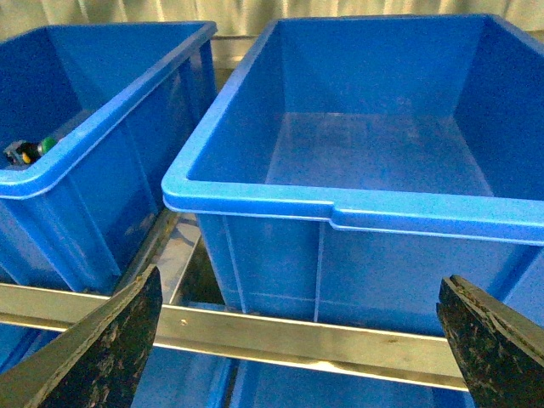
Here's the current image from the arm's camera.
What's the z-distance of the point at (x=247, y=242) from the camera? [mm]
249 mm

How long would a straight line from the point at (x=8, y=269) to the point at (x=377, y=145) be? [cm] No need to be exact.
53 cm

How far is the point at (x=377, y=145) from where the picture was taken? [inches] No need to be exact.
23 in

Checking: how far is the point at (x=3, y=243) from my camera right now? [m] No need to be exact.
0.32 m

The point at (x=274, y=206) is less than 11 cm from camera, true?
nope

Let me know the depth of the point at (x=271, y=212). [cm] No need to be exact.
21 cm

